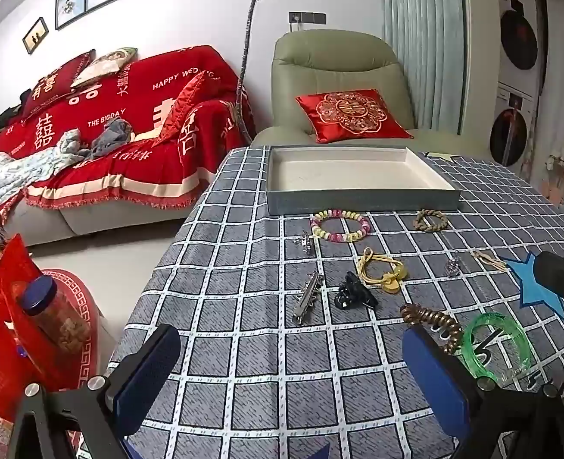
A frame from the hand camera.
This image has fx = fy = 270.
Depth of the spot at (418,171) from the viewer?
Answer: 0.47 metres.
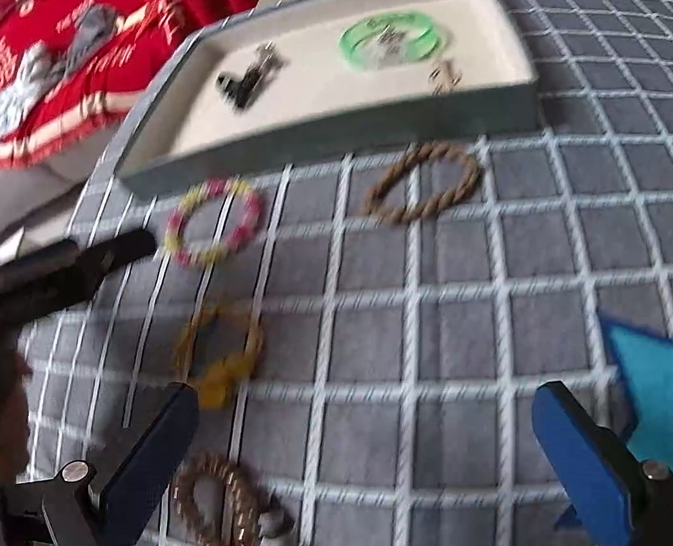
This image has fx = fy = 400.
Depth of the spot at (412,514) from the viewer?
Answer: 0.13 metres.
